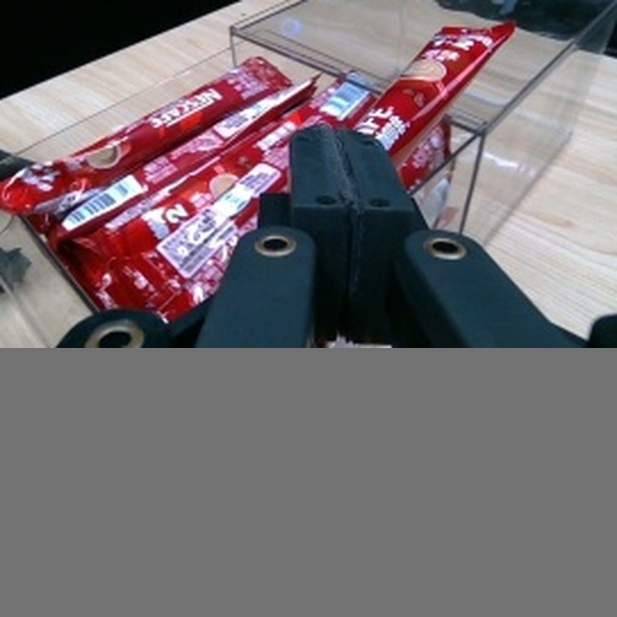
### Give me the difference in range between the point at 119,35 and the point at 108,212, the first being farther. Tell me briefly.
by 86.8 cm

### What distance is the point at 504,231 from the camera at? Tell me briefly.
Estimated at 30.6 cm.

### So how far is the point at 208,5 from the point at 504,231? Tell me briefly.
About 107.1 cm.

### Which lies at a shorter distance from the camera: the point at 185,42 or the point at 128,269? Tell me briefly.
the point at 128,269

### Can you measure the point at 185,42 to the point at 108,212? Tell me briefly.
My estimate is 35.8 cm.

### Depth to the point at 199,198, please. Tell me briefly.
Looks like 18.1 cm.

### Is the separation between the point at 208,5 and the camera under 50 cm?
nope

